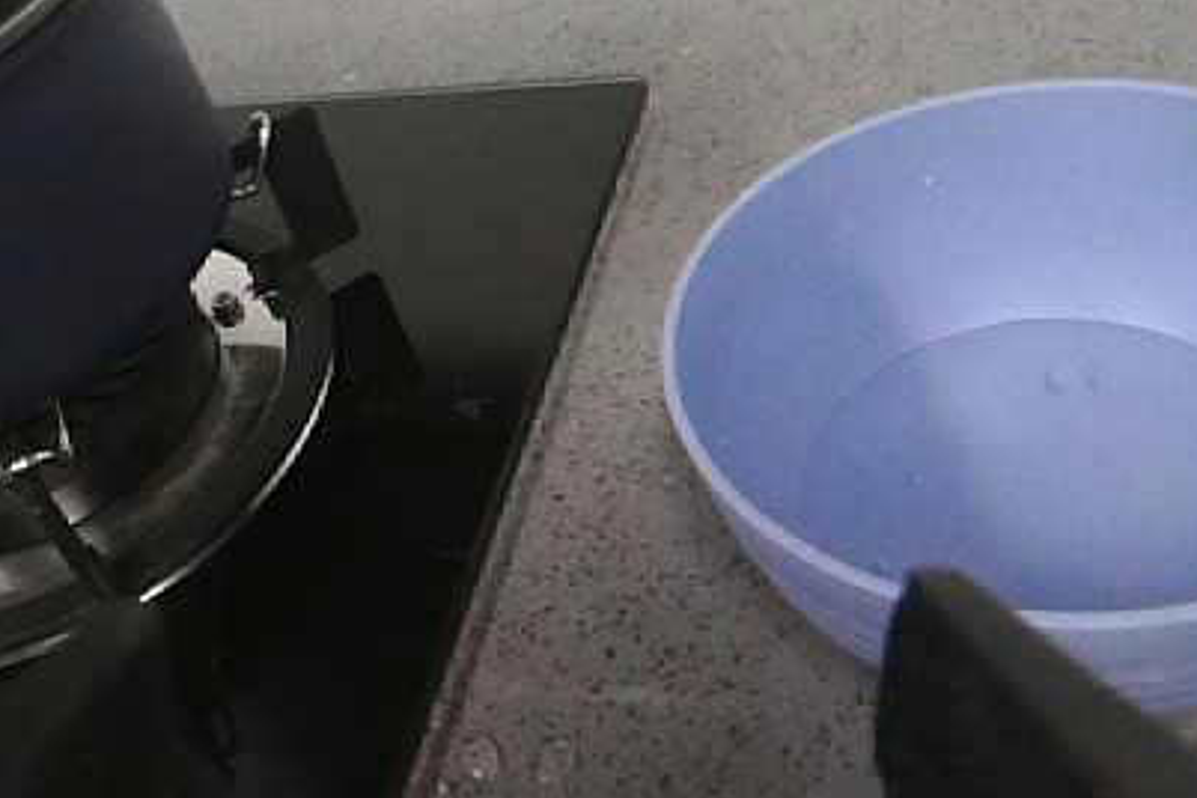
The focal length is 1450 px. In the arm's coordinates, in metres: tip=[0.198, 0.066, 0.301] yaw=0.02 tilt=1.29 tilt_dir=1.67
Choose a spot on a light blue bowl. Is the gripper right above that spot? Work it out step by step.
Light blue bowl: at (1100, 346)
Spot straight below the gripper: below the image
Error right in the image ~ 0.098 m
Error up in the image ~ 0.186 m
Image right, in the arm's axes = (cos(yaw), sin(yaw)) = (cos(0.02), sin(0.02)) = (1.000, 0.020)
Image up, in the arm's axes = (-sin(yaw), cos(yaw)) = (-0.020, 1.000)
Move = error right * image right + error up * image up = 0.098 * (1.000, 0.020) + 0.186 * (-0.020, 1.000) = (0.094, 0.188) m
New position = tip + move = (0.198, 0.066) + (0.094, 0.188) = (0.292, 0.254) m
Distance to move = sqrt(0.094**2 + 0.188**2) = 0.210 m
Lined up (within 0.02 m)? 0.210 >= 0.02, so no
